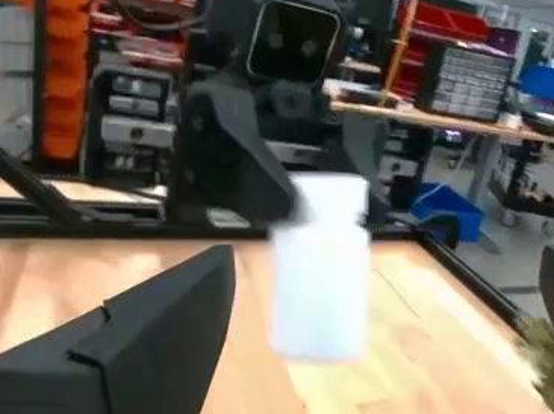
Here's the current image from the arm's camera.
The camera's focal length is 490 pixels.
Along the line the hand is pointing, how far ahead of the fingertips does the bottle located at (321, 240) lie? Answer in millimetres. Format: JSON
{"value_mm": 74}
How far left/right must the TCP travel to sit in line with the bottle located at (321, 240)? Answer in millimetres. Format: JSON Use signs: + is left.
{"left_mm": 17}
